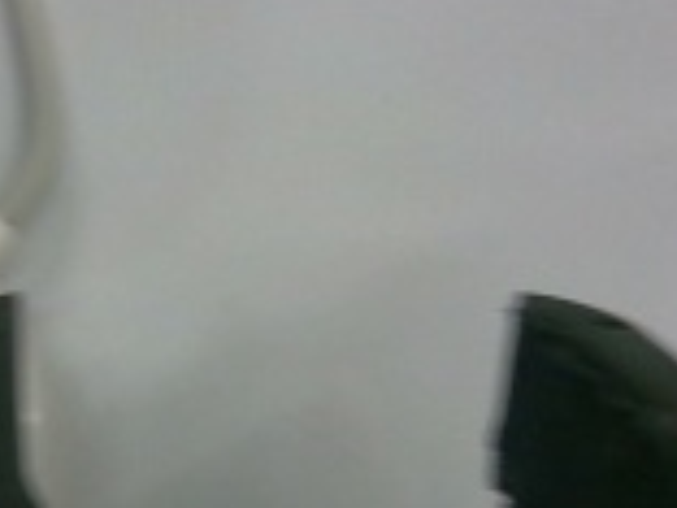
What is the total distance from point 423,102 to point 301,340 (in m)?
0.07

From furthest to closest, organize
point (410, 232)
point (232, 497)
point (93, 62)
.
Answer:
point (93, 62), point (410, 232), point (232, 497)

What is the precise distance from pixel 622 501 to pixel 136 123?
163 millimetres

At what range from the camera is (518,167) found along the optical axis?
22.5 cm

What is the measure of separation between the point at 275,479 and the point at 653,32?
15.5 cm

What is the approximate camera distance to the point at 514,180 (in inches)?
8.78

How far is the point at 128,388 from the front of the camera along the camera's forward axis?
7.11 inches

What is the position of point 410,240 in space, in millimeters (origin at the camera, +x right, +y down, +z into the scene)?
(14, -2, 210)

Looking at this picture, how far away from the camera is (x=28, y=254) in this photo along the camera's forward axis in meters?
0.20

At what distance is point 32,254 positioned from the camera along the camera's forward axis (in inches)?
7.74

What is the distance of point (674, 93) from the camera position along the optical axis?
244 millimetres

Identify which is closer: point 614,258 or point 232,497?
point 232,497

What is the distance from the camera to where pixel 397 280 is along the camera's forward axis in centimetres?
20.3

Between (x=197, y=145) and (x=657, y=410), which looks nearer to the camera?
(x=657, y=410)

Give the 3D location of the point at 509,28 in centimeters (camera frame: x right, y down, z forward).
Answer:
(4.1, -5.6, 25.2)

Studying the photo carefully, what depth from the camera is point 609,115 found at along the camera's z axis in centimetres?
23.7

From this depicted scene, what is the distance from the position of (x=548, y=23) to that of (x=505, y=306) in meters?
0.09

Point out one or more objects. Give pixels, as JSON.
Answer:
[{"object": "white cable", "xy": [32, 54]}]
